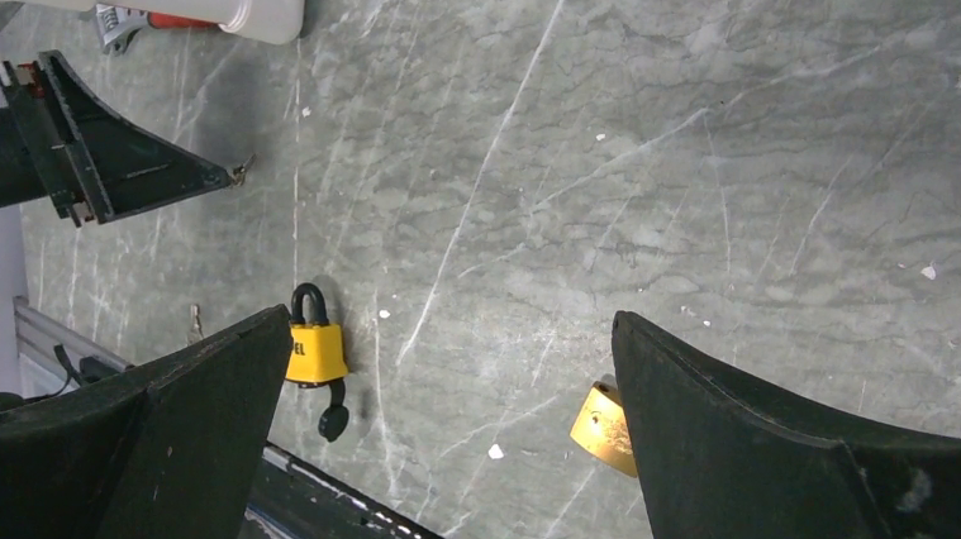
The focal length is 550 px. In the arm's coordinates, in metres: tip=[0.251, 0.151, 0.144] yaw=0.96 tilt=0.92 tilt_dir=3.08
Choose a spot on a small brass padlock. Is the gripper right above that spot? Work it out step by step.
Small brass padlock: pixel (315, 363)
Going straight down, the gripper lands at: (621, 260)
Offset right in the image ≈ -0.184 m
Offset up in the image ≈ -0.077 m
Image right, in the arm's axes = (cos(yaw), sin(yaw)) = (cos(0.96), sin(0.96)) = (0.574, 0.819)
Image up, in the arm's axes = (-sin(yaw), cos(yaw)) = (-0.819, 0.574)
Move = offset right * image right + offset up * image up = -0.184 * (0.574, 0.819) + (-0.077) * (-0.819, 0.574) = (-0.043, -0.195) m
New position = tip + move = (0.251, 0.151) + (-0.043, -0.195) = (0.208, -0.044) m
Length of the move = sqrt((-0.043)^2 + (-0.195)^2) = 0.200 m
Lined up (within 0.02 m)? 0.200 >= 0.02, so no
